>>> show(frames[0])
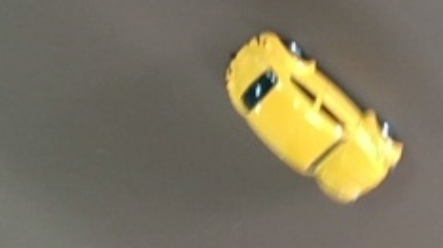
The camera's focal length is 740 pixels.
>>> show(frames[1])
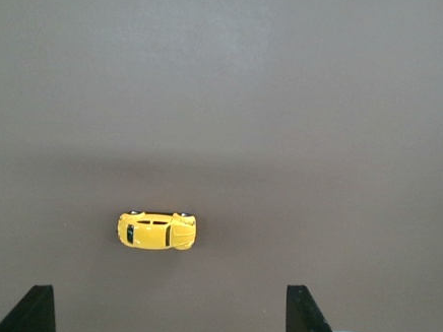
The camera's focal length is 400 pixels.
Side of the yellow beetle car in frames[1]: left.
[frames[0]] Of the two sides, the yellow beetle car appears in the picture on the right.
